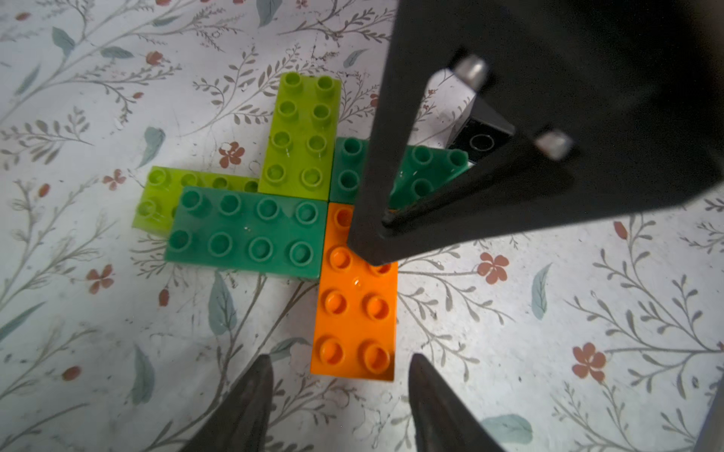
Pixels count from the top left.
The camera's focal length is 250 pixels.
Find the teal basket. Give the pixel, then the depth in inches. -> Not in view
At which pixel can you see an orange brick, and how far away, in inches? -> x=355, y=313, 3.9 inches
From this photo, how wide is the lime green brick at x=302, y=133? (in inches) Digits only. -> 1.2
